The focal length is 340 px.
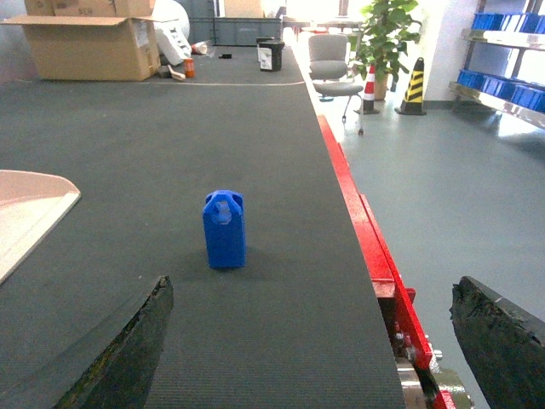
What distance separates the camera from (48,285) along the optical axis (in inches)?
15.56

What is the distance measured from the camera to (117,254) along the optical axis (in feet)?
1.465

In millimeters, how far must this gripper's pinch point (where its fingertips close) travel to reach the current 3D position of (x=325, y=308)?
287

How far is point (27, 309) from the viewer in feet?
1.196

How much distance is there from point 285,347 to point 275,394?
0.153 ft

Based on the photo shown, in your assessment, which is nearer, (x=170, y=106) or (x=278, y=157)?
(x=278, y=157)

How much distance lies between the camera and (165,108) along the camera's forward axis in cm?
110.0

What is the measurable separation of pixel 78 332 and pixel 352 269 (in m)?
0.309

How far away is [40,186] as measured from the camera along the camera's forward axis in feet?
1.838

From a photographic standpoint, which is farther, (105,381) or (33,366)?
(33,366)

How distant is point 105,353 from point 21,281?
1.422 ft

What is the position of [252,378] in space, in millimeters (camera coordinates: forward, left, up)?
(303, 24, -151)

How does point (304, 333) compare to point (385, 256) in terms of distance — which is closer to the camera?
point (304, 333)

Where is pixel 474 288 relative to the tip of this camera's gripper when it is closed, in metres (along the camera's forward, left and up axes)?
(0.004, -0.052, -0.001)

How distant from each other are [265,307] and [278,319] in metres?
0.023

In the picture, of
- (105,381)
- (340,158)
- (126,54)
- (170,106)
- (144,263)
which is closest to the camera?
(105,381)

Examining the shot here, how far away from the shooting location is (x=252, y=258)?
441 mm

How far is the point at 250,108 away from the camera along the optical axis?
1098 mm

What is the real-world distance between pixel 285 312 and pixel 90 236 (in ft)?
1.003

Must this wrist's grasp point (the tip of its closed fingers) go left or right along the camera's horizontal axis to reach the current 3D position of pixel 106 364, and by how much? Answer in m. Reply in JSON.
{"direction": "left", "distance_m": 0.043}

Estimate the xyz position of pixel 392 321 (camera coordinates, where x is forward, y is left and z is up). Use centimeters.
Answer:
(40.5, -13.6, -13.3)

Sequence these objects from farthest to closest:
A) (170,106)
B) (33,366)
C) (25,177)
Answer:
1. (170,106)
2. (25,177)
3. (33,366)

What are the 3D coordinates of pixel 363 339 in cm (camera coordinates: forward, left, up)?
(33.9, -8.4, -12.9)

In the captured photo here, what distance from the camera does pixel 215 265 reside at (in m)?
0.419

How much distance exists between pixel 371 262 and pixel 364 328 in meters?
0.118

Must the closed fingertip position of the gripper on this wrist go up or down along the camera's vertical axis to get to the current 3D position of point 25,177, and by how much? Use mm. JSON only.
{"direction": "up", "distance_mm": 76}

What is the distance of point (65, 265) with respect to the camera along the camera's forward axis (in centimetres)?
42.7
